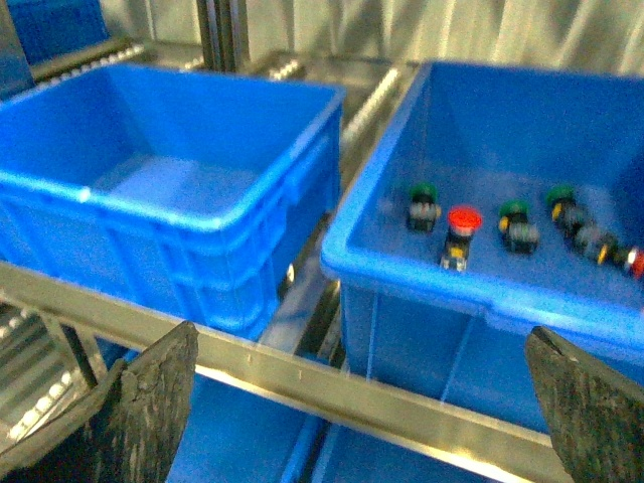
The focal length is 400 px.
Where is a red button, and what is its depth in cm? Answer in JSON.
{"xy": [464, 216], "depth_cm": 49.0}
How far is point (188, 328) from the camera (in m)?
0.095
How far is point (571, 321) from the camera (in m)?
0.220
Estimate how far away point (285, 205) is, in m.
0.419
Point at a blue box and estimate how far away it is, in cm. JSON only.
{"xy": [446, 341], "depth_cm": 29.8}
